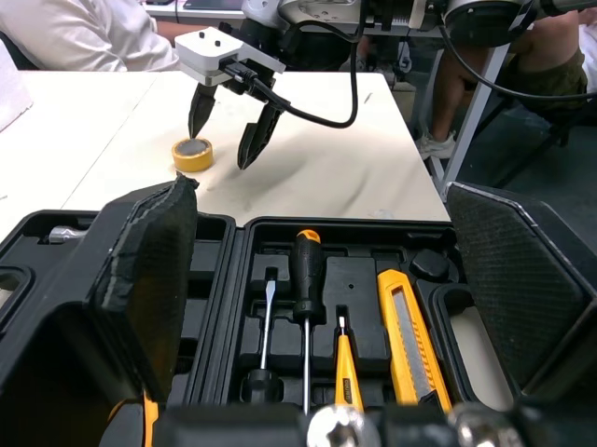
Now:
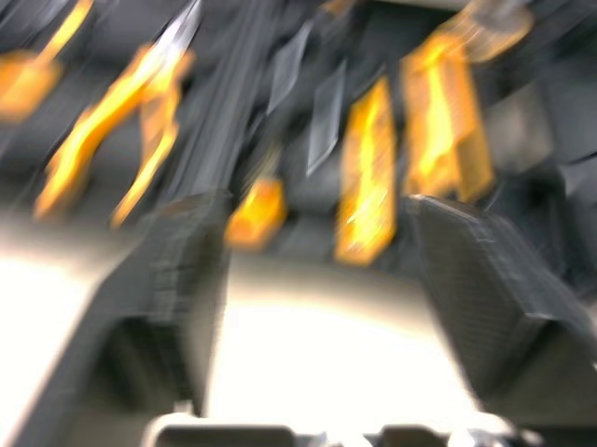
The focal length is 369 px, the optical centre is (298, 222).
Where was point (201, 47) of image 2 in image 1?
hidden
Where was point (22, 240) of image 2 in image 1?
out of view
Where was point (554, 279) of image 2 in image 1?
on the gripper
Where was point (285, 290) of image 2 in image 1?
out of view
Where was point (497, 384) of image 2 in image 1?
on the gripper
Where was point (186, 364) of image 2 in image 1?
on the gripper
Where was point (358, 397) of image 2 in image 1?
out of view
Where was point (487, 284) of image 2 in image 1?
on the gripper
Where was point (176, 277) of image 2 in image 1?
on the gripper
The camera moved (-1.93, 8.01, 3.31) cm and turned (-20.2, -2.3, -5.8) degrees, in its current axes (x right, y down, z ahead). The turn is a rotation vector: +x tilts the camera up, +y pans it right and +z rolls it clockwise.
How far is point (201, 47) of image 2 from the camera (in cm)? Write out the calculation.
Match in image 1: hidden, so can't triangulate
Estimated depth: about 25.6 cm
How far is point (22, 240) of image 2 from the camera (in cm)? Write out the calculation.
Match in image 1: out of view, so can't triangulate
Estimated depth: about 18.5 cm
